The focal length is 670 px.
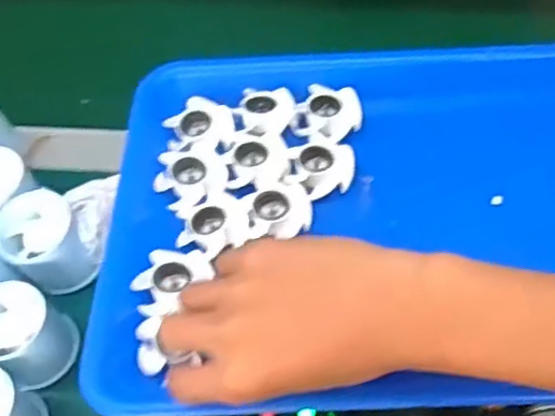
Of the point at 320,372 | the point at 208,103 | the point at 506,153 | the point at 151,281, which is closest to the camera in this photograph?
the point at 320,372

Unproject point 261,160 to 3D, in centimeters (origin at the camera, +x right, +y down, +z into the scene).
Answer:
(-0.9, -3.0, 43.8)

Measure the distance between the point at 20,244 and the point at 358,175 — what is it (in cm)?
22.9

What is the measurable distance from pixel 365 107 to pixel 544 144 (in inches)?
4.79

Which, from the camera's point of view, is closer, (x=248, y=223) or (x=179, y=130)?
(x=248, y=223)

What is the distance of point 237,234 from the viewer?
405 millimetres

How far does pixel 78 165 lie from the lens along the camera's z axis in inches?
23.36

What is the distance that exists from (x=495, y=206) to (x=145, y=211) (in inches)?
8.56

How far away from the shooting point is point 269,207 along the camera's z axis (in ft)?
1.357

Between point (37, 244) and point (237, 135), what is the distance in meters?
0.155

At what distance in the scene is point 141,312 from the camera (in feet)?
1.282

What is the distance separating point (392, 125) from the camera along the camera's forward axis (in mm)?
454

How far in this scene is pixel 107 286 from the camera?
0.391m

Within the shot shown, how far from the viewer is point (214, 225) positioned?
41.3 centimetres

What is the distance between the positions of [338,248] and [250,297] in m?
0.044

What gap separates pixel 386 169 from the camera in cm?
43.8

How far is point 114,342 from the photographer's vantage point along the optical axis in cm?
37.3

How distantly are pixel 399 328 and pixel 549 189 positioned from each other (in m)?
0.183

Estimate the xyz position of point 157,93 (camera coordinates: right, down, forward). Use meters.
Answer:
(-0.078, -0.075, 0.474)

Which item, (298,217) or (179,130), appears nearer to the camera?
(298,217)

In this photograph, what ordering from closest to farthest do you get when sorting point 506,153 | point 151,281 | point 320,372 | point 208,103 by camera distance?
point 320,372, point 151,281, point 506,153, point 208,103

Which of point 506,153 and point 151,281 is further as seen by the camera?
point 506,153

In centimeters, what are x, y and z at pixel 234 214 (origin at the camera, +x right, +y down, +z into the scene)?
(-2.4, 0.5, 40.9)
